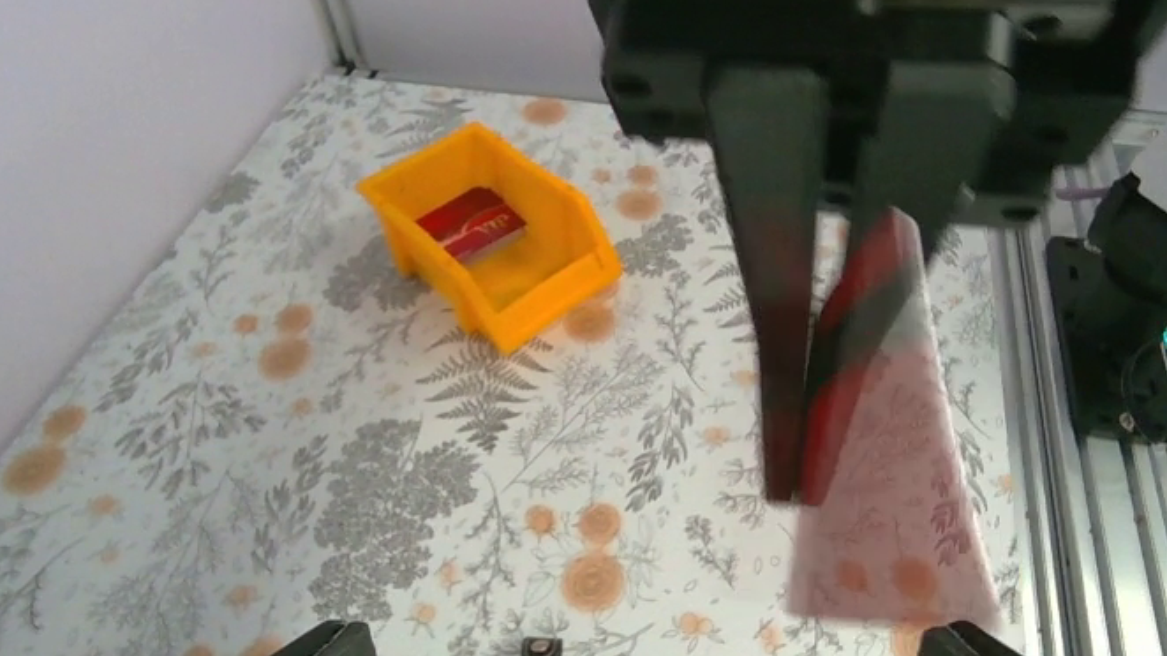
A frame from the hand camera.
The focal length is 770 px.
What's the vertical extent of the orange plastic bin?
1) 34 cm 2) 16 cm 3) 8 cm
3) 8 cm
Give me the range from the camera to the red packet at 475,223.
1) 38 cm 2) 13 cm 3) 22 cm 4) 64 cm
4) 64 cm
